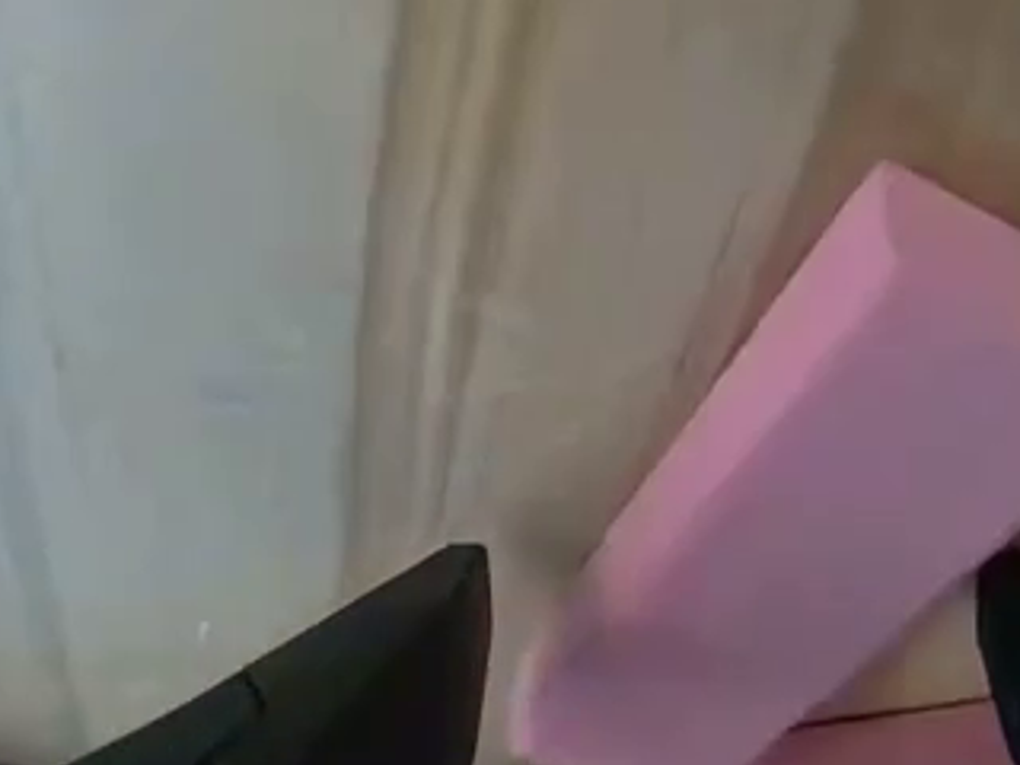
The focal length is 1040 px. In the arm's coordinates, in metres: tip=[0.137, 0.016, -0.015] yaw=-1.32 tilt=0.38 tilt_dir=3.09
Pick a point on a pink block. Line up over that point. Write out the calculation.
Pink block: at (945, 377)
Going straight down, the gripper lands at: (752, 597)
Offset right in the picture: about 0.012 m
Offset up in the picture: about 0.039 m
Picture right, in the arm's axes = (cos(yaw), sin(yaw)) = (cos(-1.32), sin(-1.32)) = (0.248, -0.969)
Picture up, in the arm's axes = (-sin(yaw), cos(yaw)) = (0.969, 0.248)
Move = offset right * picture right + offset up * picture up = 0.012 * (0.248, -0.969) + 0.039 * (0.969, 0.248) = (0.041, -0.002) m
Target = tip + move = (0.137, 0.016) + (0.041, -0.002) = (0.178, 0.014) m
Length of the move = sqrt(0.041^2 + (-0.002)^2) = 0.041 m
Lined up to begin with (within 0.02 m)? 0.041 >= 0.02, so no
